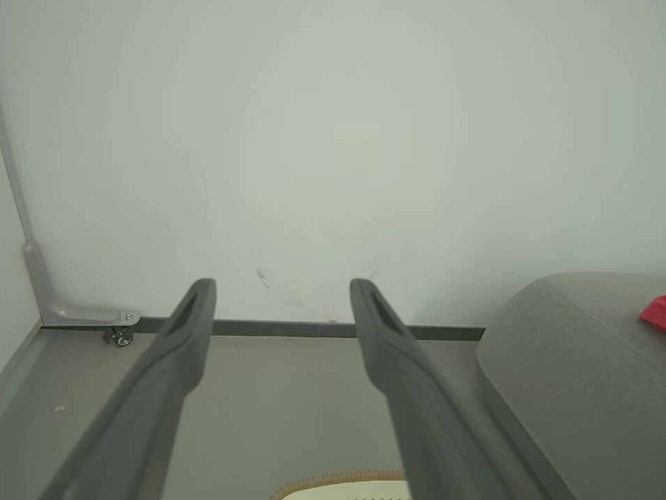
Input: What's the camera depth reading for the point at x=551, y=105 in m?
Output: 0.741 meters.
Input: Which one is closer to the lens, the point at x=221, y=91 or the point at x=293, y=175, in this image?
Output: The point at x=221, y=91.
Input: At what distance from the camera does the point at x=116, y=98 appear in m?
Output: 0.590 meters.
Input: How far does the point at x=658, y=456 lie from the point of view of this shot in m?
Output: 0.440 meters.
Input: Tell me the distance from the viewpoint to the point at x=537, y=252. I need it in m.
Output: 0.918 meters.
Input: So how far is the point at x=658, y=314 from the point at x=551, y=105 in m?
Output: 0.451 meters.
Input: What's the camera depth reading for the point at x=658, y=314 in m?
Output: 0.512 meters.
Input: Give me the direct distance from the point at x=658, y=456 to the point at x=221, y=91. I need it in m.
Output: 0.861 meters.
